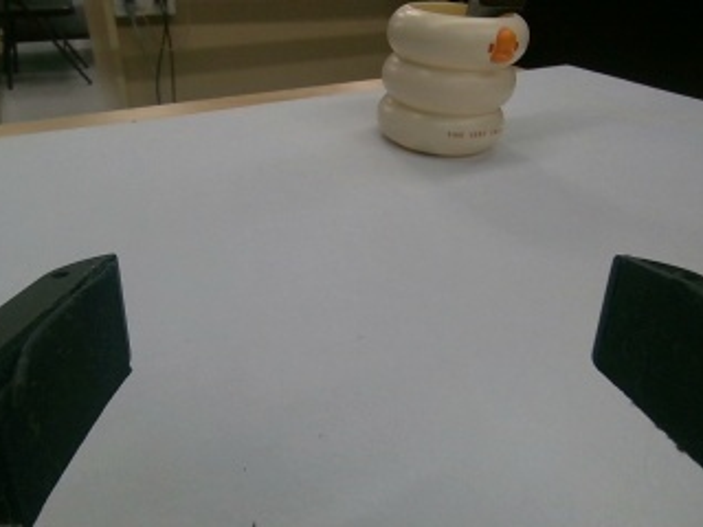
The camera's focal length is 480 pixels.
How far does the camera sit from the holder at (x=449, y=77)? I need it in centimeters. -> Maybe 35 cm.
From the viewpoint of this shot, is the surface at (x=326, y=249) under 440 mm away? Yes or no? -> yes
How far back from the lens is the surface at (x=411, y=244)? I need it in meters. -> About 0.27 m from the camera.
